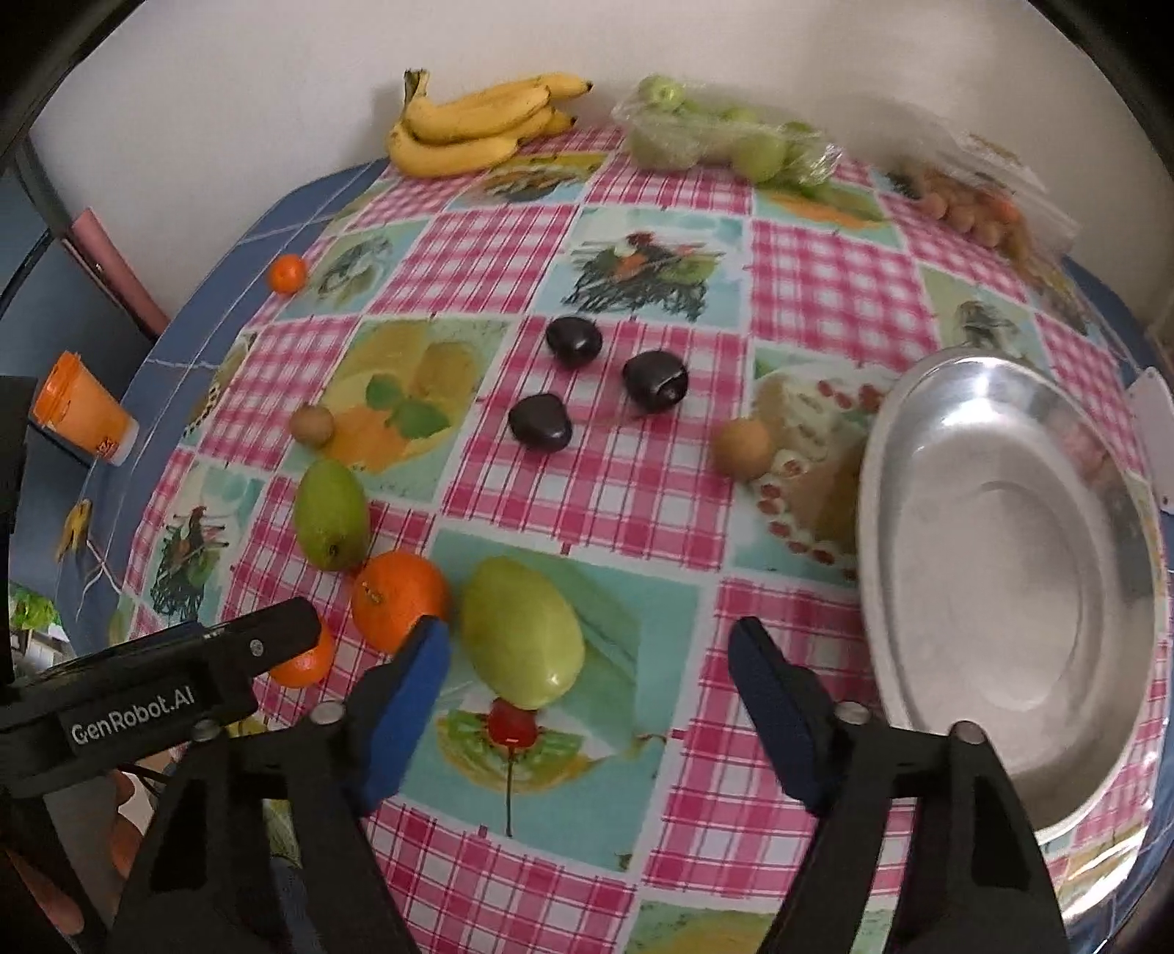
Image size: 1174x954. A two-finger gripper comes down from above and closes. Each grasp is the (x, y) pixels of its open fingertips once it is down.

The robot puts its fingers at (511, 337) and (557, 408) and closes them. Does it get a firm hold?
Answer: No

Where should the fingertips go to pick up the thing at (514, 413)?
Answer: [[495, 454], [594, 412]]

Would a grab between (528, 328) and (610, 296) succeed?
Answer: No

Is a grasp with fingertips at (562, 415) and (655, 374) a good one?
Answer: No

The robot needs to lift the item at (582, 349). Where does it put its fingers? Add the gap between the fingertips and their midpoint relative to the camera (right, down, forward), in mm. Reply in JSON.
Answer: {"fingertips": [[528, 360], [625, 338]], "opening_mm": 49, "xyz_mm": [-4, -76, 212]}

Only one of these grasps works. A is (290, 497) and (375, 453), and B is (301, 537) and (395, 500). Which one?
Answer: B

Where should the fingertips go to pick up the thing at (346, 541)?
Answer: [[314, 583], [365, 460]]

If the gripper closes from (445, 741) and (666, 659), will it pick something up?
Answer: No

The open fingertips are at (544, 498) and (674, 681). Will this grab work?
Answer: No

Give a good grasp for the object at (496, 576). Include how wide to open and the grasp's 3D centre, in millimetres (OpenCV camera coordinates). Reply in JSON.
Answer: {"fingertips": [[457, 668], [602, 594]], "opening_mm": 61, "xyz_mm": [-21, 46, 157]}

